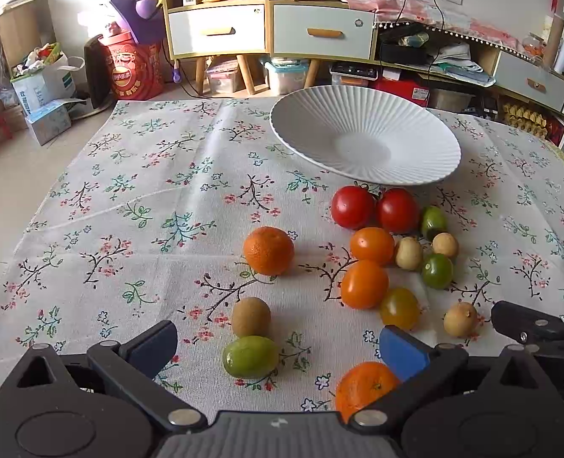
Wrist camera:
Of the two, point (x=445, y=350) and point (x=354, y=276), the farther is point (x=354, y=276).
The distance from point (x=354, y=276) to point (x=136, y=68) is 1.312 meters.
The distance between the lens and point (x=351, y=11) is 0.891 meters.
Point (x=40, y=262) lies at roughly 0.237 meters from the camera.
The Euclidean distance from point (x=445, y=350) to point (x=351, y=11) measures 1.152 meters.
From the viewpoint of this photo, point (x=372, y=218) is 0.269 meters away.
